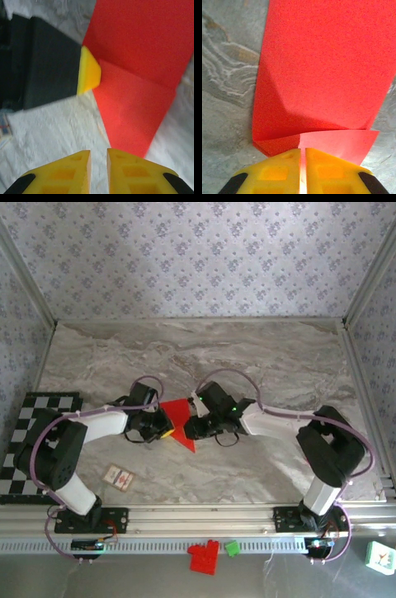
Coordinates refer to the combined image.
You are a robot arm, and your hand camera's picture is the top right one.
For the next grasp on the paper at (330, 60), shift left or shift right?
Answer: right
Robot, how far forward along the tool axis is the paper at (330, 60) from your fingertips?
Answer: 1.3 centimeters
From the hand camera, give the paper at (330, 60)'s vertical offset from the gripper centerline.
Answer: 5.3 centimeters up
